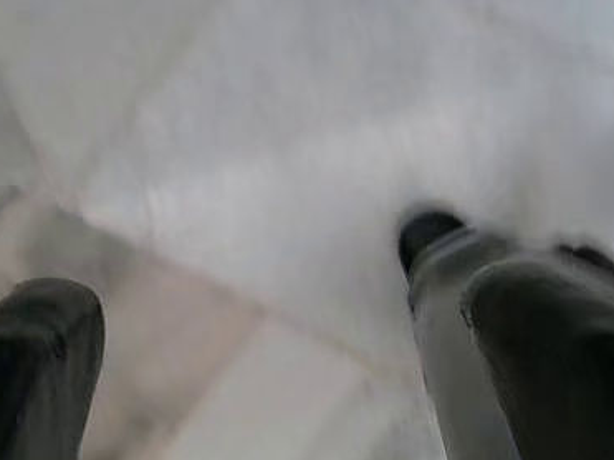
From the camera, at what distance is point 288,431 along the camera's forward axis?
0.635 m

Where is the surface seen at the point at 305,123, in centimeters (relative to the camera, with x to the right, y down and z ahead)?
(-0.3, -9.7, 62.4)

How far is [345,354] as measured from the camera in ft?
2.068

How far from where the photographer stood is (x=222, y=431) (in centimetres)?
64.4

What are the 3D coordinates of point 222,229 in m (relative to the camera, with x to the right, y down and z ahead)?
(-0.082, 0.000, 0.644)

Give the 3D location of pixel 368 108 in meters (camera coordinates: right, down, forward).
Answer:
(0.054, -0.108, 0.616)

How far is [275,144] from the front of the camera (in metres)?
0.629

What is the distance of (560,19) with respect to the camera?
0.595m

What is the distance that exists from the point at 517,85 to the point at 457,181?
94 millimetres

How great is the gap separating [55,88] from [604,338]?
66.2 cm

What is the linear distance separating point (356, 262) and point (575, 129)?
0.712 feet

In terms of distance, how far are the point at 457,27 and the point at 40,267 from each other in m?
0.460

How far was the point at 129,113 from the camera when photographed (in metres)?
0.647

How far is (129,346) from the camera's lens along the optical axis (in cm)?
65.5

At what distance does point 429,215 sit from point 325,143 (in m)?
0.115

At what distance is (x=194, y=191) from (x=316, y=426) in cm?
25.2

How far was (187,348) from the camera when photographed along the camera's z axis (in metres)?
0.651

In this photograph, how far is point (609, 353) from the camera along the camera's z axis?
74 mm
